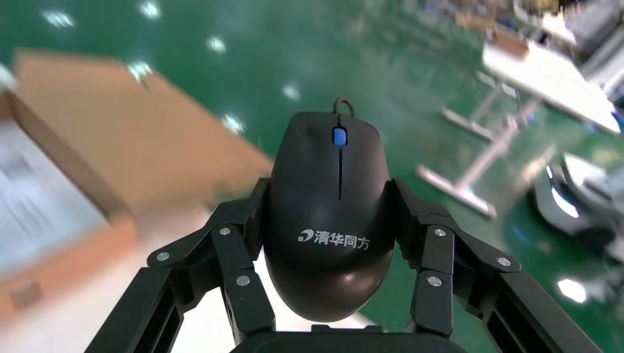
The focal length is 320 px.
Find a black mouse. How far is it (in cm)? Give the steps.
Position in the image: (330, 238)
Opposite edges: (267, 214), (383, 220)
Span in the image = √((383 - 267)² + (220 - 214)²) = 116 px
True span ≈ 4.9 cm
Depth = focal length × true span / span in the image = 320 × 4.9 / 116 = 13.5 cm
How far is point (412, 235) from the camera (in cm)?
12.6
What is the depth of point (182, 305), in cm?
10.3
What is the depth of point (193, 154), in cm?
41.3
